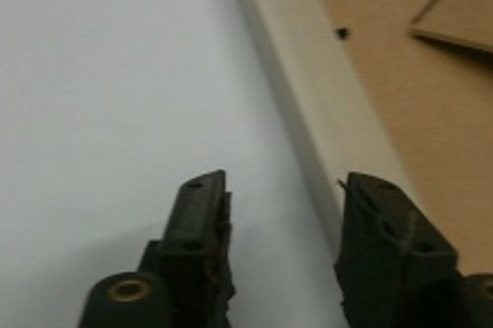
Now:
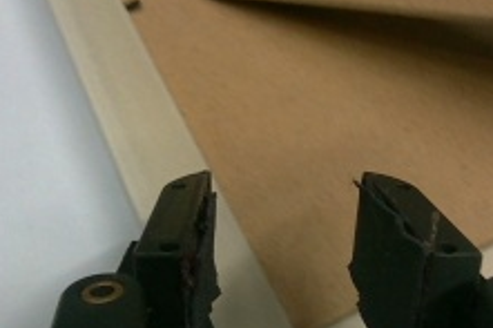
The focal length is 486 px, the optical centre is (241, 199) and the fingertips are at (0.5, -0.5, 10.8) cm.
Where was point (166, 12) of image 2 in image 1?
[373, 46]
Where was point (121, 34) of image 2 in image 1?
[333, 61]
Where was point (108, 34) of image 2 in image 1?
[320, 59]
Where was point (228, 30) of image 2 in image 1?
[435, 73]
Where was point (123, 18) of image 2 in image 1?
[335, 46]
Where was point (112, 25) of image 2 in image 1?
[324, 51]
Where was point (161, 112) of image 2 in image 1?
[369, 138]
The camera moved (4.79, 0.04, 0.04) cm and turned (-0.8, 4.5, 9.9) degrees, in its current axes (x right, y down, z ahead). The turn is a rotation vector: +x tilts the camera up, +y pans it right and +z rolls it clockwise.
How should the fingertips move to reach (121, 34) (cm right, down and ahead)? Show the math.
Match in image 1: (333, 61)
Lens distortion: small
With the camera's turn undone = (333, 61) rotated by (0.8, -4.5, -9.9) degrees = (269, 45)
Disparity in x = 269 - 121 = 148 px
Pixels from centre = 269 - 241 = 28 px
Depth = (focal length * move right - pixels from centre * move ahead) / disparity = (486 * 4.79 - 28 * 0.04) / 148 = (2327.94 - 1.12) / 148 = 2326.82 / 148 = 15.7 cm
Right of the camera = (x - centre x) * depth / focal length = (121 - 241) * 15.7 / 486 = -3.9 cm
Down from the camera = (y - centre y) * depth / focal length = (34 - 199) * 15.7 / 486 = -5.3 cm
From the fingertips = (right, down, depth) - fingertips = (-3.9, -5.3, 15.7) - (0.5, -0.5, 10.8) = (-4.4, -4.8, 4.9) cm
If I closed now, would that point be between the fingertips? no
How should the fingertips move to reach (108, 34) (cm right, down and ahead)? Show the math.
Match in image 1: (320, 59)
Lens distortion: small
With the camera's turn undone = (320, 59) rotated by (0.8, -4.5, -9.9) degrees = (256, 45)
Disparity in x = 256 - 108 = 148 px
Pixels from centre = 256 - 241 = 15 px
Depth = (focal length * move right - pixels from centre * move ahead) / disparity = (486 * 4.79 - 15 * 0.04) / 148 = (2327.94 - 0.6) / 148 = 2327.34 / 148 = 15.7 cm
Right of the camera = (x - centre x) * depth / focal length = (108 - 241) * 15.7 / 486 = -4.3 cm
Down from the camera = (y - centre y) * depth / focal length = (34 - 199) * 15.7 / 486 = -5.3 cm
From the fingertips = (right, down, depth) - fingertips = (-4.3, -5.3, 15.7) - (0.5, -0.5, 10.8) = (-4.8, -4.8, 4.9) cm
If I closed now, would that point be between the fingertips? no
